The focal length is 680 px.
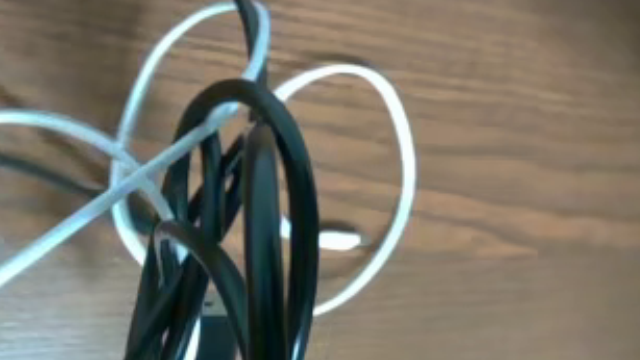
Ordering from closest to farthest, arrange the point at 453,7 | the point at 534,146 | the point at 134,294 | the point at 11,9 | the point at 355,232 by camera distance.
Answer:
the point at 11,9
the point at 134,294
the point at 355,232
the point at 453,7
the point at 534,146

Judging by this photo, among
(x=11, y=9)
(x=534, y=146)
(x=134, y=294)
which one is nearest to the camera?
(x=11, y=9)

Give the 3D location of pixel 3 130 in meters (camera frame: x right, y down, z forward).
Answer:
(-0.120, -0.019, 0.250)

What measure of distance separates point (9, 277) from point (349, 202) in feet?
0.502

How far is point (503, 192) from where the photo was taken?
0.366 m

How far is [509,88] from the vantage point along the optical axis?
0.367 m

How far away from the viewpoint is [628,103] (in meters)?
0.409

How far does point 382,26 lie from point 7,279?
202 millimetres

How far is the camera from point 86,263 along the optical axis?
265mm

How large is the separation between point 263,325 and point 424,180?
0.257 m

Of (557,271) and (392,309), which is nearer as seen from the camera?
(392,309)

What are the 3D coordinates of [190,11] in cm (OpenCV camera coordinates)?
(-5.4, -7.0, 28.5)

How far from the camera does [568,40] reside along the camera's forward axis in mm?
386

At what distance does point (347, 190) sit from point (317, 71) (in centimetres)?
5.6

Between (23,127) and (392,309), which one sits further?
(392,309)

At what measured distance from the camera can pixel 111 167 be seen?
26.8 centimetres

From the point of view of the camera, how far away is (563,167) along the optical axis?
38.7cm

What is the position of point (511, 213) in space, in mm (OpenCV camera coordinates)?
(102, 18, 369)

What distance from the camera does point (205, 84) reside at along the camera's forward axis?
0.943 feet

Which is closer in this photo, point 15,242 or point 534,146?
point 15,242

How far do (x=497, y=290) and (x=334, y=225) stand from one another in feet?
0.350

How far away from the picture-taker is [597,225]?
1.313ft

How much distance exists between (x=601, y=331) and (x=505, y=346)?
0.241 feet
